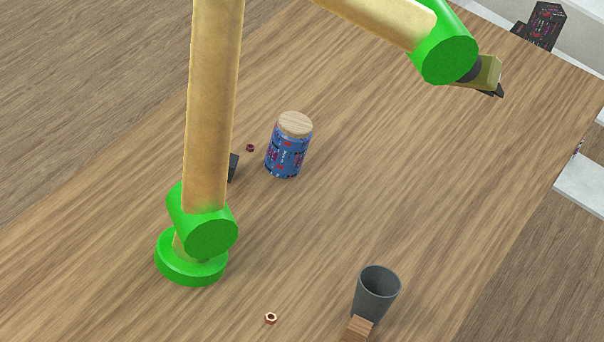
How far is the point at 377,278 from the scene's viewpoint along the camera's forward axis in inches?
84.47

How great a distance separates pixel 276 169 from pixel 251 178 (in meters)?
0.051

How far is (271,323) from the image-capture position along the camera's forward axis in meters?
2.087

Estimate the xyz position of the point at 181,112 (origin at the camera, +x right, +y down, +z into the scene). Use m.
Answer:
(-0.250, -0.120, 2.466)

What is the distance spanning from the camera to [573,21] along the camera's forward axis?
4.445m

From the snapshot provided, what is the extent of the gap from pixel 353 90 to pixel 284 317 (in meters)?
0.736

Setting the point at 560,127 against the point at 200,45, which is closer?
the point at 200,45

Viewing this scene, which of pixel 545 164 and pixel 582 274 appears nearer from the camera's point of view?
pixel 545 164

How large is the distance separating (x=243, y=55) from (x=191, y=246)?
0.746 metres

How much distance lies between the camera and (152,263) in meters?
2.128

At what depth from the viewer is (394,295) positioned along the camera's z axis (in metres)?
2.085

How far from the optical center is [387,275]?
2.136m

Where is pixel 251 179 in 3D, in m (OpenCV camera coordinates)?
(-0.101, 0.018, 2.364)

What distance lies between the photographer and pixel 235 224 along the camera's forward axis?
2045 mm

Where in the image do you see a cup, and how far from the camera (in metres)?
(375,293), 2.163 metres

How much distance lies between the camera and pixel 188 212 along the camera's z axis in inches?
79.99

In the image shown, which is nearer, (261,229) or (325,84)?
(261,229)

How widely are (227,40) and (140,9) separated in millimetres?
2334
